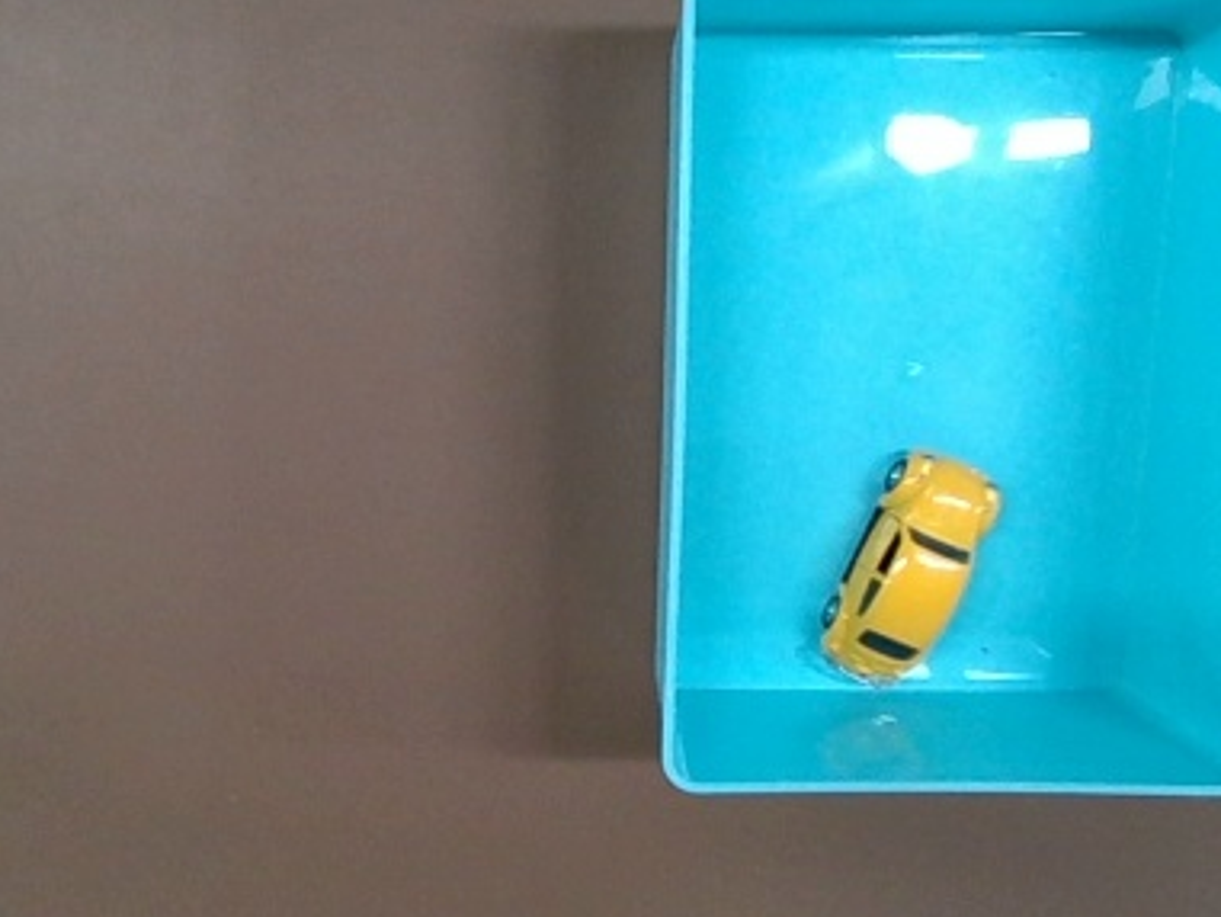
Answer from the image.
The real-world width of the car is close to 4.9 centimeters.
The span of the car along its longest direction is 10.7 centimeters.
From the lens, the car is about 54.2 centimeters away.
